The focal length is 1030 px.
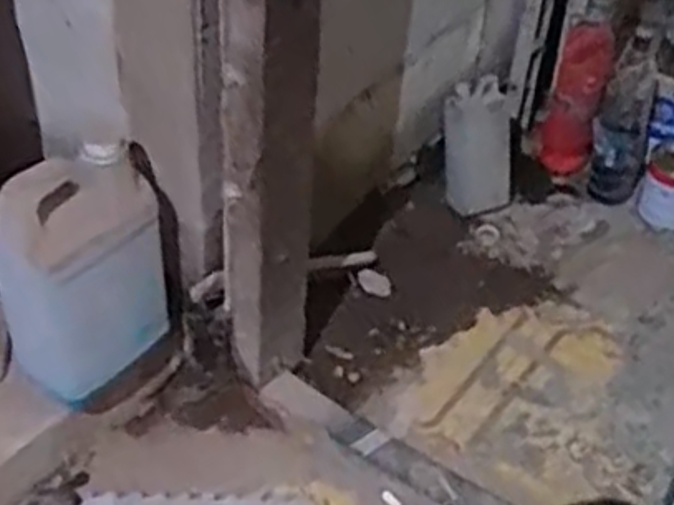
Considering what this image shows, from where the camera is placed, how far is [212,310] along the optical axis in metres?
1.298

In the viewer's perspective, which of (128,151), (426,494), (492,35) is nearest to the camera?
(128,151)

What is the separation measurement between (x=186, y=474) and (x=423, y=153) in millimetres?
642

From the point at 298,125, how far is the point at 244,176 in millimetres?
112

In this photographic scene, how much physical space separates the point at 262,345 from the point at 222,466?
0.530 ft

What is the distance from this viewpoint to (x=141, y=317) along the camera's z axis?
48.03 inches

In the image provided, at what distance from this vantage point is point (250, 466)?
1.304 meters

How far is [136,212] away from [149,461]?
1.180 feet

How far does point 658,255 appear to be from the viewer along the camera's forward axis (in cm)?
159.2

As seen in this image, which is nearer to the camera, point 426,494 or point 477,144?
point 426,494

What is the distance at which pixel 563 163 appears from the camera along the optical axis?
1781mm

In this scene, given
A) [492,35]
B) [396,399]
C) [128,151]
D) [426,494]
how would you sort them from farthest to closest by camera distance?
[492,35]
[396,399]
[426,494]
[128,151]

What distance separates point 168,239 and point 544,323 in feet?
1.938

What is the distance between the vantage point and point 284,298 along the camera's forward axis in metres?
1.283

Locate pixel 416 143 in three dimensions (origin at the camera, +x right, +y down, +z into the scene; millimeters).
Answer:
(125, -170, 1617)

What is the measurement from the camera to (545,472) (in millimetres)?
1328

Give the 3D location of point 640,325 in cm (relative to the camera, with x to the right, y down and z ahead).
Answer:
(45.3, 10.9, 151.7)

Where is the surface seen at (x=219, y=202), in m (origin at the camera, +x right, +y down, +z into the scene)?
(-0.134, -0.056, 1.195)

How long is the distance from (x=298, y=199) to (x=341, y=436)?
0.336 meters

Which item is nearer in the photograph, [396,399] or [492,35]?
[396,399]

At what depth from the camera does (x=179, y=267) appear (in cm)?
126.0

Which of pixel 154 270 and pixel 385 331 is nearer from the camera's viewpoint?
pixel 154 270

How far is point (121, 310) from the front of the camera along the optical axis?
1203mm
